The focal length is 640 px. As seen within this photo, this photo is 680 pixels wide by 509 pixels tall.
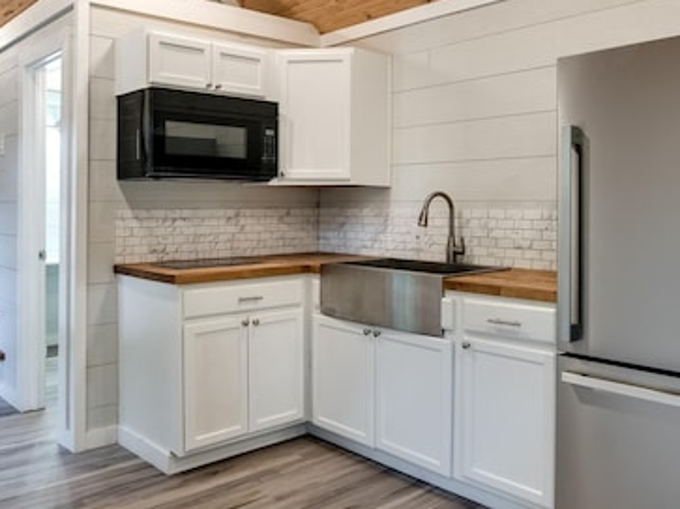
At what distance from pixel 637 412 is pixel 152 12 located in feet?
9.07

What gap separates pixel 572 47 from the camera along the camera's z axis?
9.37 ft

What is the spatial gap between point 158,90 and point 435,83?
57.2 inches

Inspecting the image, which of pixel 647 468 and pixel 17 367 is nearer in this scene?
pixel 647 468

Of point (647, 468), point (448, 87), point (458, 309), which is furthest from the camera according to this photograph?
point (448, 87)

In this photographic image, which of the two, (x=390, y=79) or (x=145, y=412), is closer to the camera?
(x=145, y=412)

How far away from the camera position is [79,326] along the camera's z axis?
3.05 m

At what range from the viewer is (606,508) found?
2.18 m

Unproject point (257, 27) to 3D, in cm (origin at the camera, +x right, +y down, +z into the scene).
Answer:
(-48, -131, 356)

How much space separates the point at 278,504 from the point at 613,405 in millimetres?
1345

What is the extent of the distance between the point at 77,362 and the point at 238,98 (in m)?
1.53

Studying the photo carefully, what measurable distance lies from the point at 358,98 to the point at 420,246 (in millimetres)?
871

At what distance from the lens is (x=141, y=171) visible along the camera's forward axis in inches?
115

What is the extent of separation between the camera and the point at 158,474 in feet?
9.48

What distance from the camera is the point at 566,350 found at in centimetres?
223

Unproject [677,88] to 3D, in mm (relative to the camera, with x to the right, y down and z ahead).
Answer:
(996, -497, 1955)

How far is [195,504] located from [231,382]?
1.83 feet

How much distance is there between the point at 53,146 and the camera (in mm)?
5189

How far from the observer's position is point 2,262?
3.95 meters

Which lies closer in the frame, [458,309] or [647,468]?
[647,468]

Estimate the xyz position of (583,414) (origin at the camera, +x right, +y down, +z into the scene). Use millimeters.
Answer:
(790, 519, 2199)

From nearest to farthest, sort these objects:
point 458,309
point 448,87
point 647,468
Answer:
point 647,468 → point 458,309 → point 448,87

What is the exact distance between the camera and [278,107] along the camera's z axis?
337 centimetres
